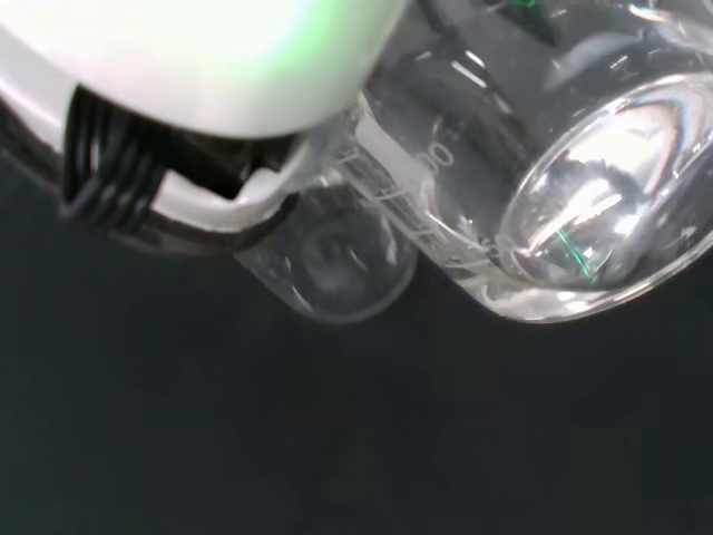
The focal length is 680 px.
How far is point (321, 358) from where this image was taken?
27.2 cm

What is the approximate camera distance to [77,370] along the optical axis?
31.2cm

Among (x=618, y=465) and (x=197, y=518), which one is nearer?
(x=618, y=465)

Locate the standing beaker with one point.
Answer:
(329, 262)

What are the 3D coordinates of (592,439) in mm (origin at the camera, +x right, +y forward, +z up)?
(76, 226, -56)

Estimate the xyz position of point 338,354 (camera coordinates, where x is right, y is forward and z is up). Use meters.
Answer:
(-0.009, 0.271, -0.035)

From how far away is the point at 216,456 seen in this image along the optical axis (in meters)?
0.270

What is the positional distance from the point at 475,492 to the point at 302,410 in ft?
0.240

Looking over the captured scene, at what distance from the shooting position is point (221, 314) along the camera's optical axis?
0.298 m

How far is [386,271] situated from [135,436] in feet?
0.411

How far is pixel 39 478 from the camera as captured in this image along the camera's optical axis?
293 mm

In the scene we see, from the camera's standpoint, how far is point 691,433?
217 millimetres

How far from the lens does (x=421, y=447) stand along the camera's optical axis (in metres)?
0.244

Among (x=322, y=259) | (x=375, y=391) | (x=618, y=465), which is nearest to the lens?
(x=618, y=465)

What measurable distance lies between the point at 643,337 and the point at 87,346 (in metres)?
0.237

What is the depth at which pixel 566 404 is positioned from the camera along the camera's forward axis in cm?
23.3

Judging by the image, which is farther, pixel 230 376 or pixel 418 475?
pixel 230 376

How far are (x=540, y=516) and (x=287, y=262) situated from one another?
144 mm
